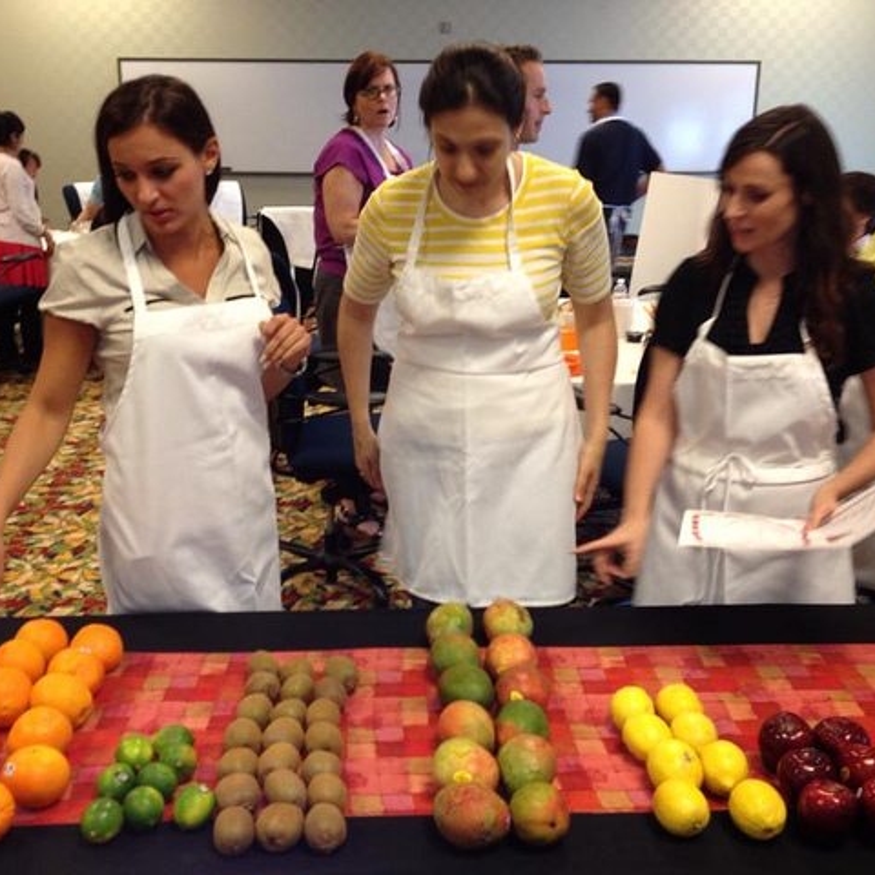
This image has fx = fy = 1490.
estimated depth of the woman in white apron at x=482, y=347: 2.25 m
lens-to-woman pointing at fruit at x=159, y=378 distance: 2.04 m
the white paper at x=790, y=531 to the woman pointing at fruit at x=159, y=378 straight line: 0.86 m
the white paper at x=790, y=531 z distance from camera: 1.84 m
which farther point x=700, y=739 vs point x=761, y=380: point x=761, y=380
